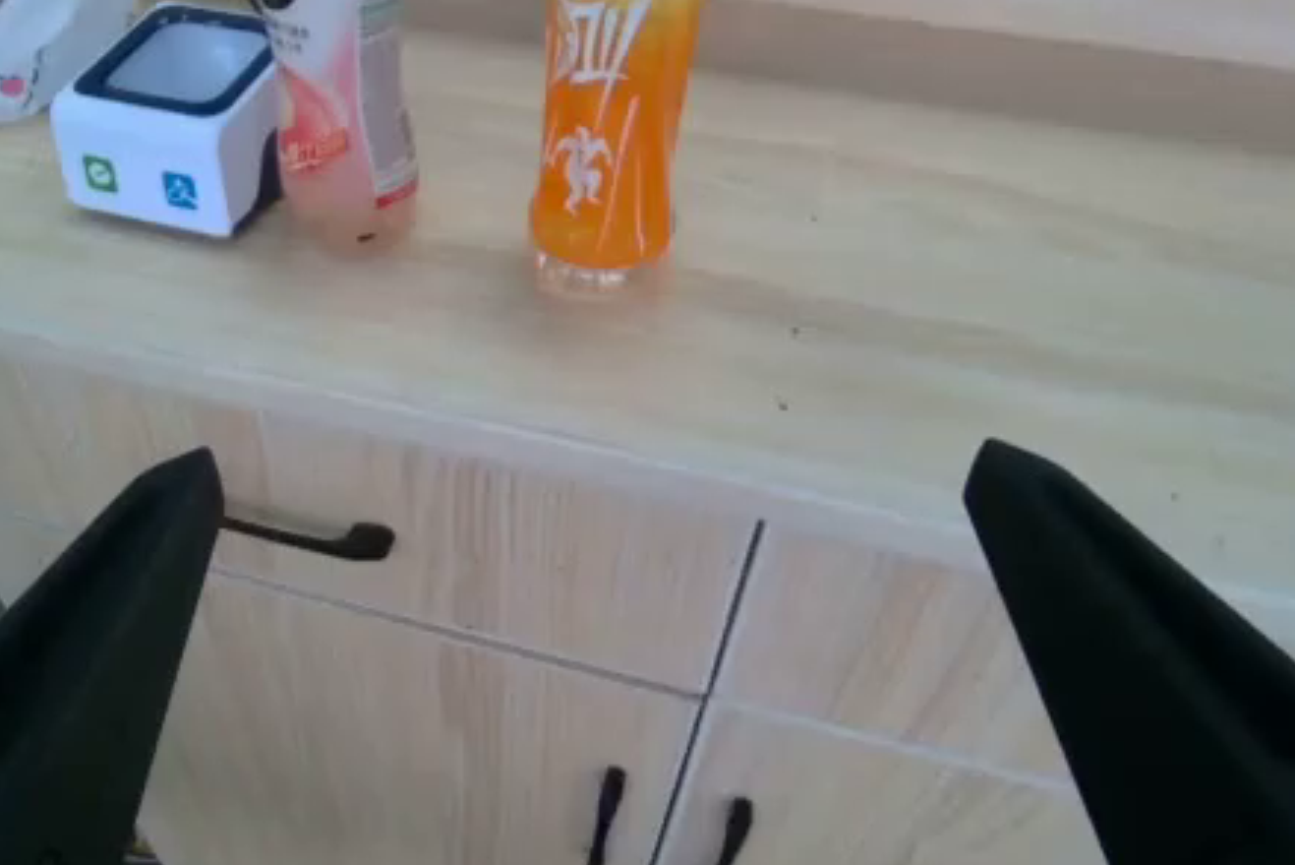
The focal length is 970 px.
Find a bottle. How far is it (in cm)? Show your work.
Position in the image: (352, 98)
Opposite edges: (281, 120), (401, 107)
Span in the image = √((401 − 281)² + (120 − 107)²) = 121 px
Physical span ≈ 5.4 cm
Distance = focal length × physical span ÷ span in the image = 970 × 5.4 ÷ 121 = 43.3 cm
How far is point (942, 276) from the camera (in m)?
0.492
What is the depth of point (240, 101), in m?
0.459
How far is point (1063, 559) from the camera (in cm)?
10.5
